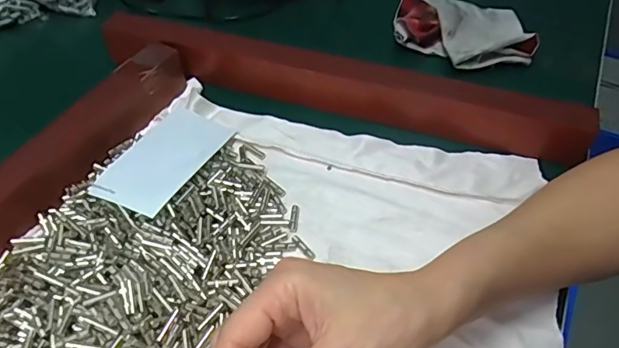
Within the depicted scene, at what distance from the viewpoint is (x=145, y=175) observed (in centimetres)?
34.9

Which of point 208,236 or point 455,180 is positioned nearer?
point 208,236

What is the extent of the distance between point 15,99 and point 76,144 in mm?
217

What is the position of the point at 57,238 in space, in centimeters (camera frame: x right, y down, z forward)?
(-16.3, 4.2, 32.3)

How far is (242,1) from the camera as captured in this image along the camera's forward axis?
0.508 metres

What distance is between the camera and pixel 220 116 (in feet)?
1.333

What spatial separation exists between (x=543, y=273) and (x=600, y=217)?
45 mm

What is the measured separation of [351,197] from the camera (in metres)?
0.354

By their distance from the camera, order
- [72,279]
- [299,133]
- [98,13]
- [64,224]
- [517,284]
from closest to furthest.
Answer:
[517,284], [72,279], [64,224], [299,133], [98,13]

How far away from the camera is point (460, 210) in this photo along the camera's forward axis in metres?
0.345

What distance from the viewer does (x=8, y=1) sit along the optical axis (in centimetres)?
48.3

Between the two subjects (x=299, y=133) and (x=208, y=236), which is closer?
(x=208, y=236)

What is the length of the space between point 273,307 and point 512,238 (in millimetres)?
133

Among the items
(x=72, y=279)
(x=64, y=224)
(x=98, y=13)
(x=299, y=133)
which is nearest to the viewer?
(x=72, y=279)

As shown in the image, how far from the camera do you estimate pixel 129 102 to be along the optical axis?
381 millimetres

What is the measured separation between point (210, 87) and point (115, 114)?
83mm

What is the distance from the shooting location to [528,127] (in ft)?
1.174

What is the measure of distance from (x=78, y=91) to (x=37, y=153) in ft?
0.671

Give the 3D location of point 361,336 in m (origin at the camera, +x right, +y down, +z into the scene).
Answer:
(0.022, 0.068, 0.204)

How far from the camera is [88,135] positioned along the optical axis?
1.195ft

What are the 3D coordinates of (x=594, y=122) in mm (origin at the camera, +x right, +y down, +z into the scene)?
(200, -36, 350)

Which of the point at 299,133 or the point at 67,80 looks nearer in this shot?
the point at 299,133

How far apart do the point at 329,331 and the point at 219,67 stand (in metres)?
0.284
